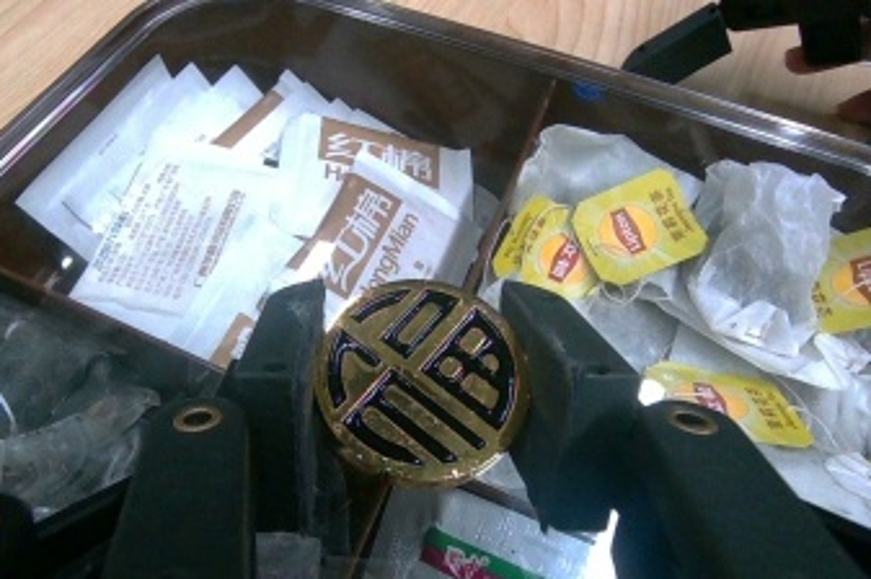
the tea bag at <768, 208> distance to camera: 14.6 centimeters
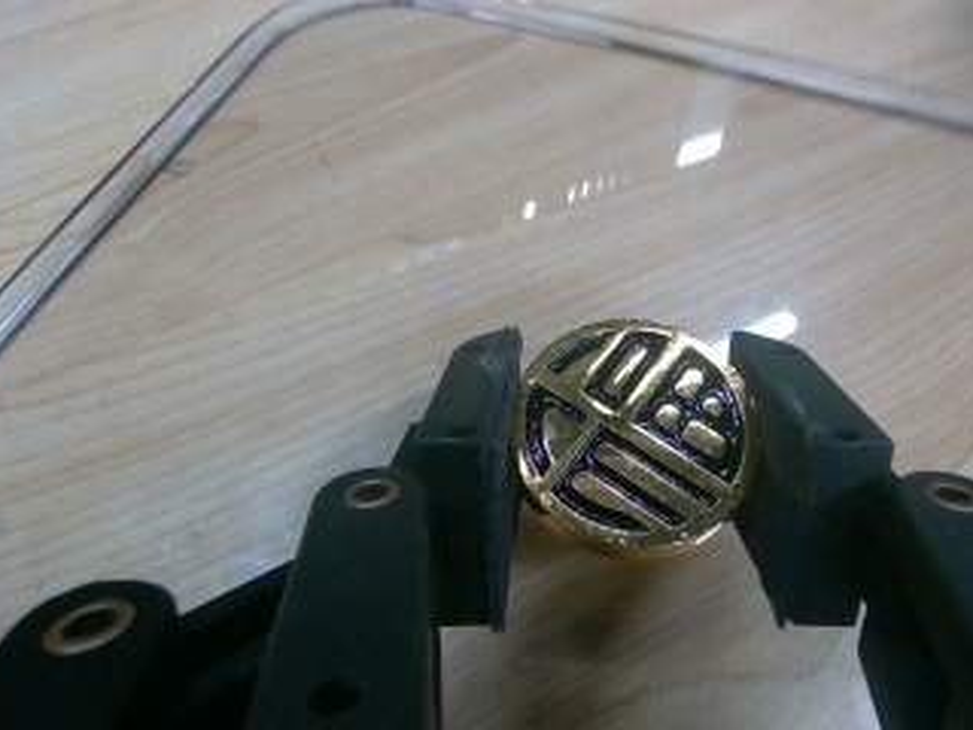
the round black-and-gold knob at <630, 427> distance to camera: 8.4 centimeters
